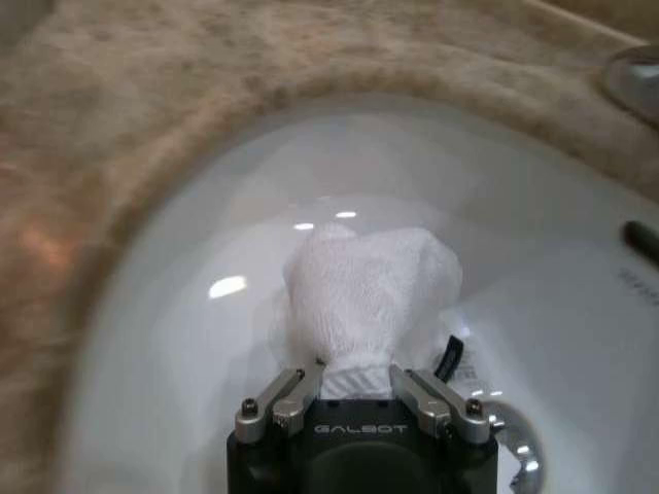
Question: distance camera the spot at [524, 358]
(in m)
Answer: 0.29m.

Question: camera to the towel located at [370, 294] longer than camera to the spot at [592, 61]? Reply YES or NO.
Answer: NO.

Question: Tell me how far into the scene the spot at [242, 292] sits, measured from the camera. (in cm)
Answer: 27cm.

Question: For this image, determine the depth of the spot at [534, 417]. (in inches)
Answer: 11in.

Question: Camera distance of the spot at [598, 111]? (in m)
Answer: 0.23m.

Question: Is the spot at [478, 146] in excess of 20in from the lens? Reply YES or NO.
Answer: NO.

